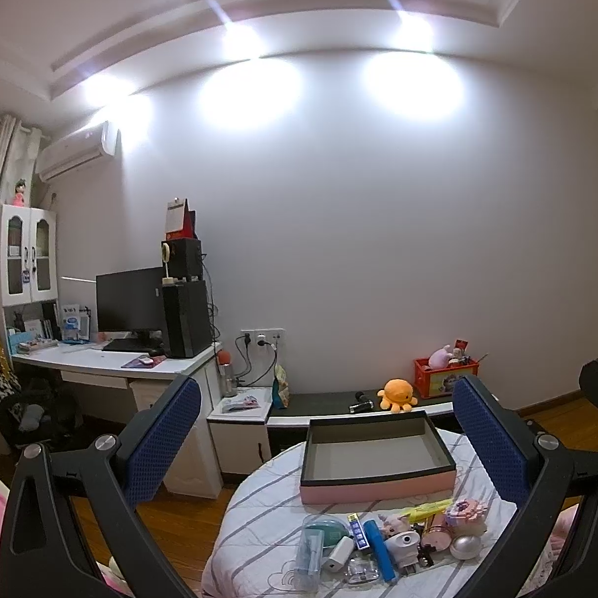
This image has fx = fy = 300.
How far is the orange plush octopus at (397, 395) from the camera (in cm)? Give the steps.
Real size: about 15.3 cm
Edges: (381, 399), (413, 392)
Apparent size = sqrt((413 - 381)^2 + (399 - 392)^2) = 33 px
Depth = focal length * real size / apparent size = 300 * 15.3 / 33 = 139.1 cm
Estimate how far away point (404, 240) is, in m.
1.572
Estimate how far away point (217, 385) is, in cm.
146.9
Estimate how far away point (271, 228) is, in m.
1.588
